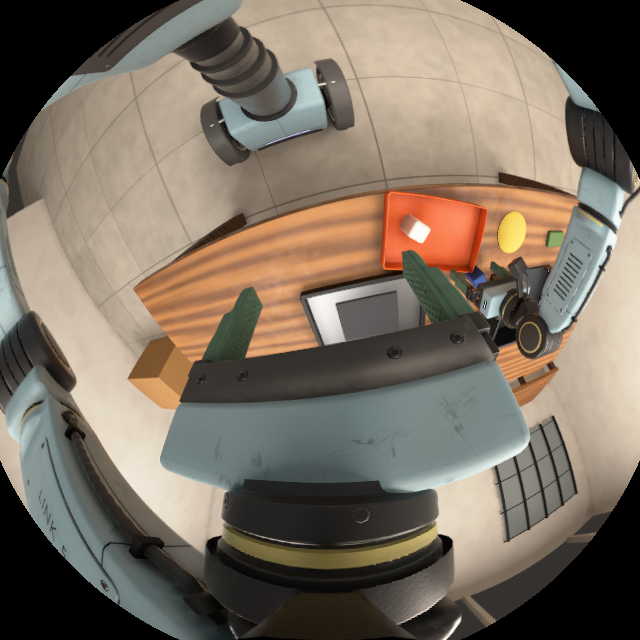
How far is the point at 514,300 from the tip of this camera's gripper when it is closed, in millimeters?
319

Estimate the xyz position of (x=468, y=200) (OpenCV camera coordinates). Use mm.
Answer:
(298, -240, 300)

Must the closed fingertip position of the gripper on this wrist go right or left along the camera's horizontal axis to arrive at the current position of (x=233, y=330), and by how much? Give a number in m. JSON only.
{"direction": "left", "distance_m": 0.057}

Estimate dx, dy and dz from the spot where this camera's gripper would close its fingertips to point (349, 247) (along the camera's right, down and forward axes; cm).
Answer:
(5.2, -11.1, 24.0)

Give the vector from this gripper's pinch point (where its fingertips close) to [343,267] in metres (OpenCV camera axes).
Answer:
(0.043, -0.077, 0.268)

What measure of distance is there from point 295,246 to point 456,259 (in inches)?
13.75

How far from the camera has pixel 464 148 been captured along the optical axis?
2.253 feet

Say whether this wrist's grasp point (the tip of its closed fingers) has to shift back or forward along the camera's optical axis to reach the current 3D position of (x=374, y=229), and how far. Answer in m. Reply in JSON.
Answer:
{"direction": "forward", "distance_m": 0.213}

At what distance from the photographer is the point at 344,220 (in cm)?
35.4

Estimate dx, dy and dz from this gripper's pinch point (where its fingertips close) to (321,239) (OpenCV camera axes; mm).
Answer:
(-2, -123, 230)

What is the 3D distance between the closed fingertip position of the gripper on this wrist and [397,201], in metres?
0.28

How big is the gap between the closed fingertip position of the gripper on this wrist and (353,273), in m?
0.29

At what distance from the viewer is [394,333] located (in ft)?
0.21

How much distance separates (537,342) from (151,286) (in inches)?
32.19

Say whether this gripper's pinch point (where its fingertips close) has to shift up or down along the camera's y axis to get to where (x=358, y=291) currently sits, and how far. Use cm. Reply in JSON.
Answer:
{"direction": "up", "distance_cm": 3.2}

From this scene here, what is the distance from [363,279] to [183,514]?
3.68m

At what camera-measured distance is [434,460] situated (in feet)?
0.11

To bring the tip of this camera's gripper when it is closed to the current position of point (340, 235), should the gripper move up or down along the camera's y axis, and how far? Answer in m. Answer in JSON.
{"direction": "up", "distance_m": 0.130}

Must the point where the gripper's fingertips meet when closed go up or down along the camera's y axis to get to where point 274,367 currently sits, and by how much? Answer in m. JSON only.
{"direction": "down", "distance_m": 0.045}

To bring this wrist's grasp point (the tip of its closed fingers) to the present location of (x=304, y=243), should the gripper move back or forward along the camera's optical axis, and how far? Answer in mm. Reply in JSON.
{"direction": "forward", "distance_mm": 236}
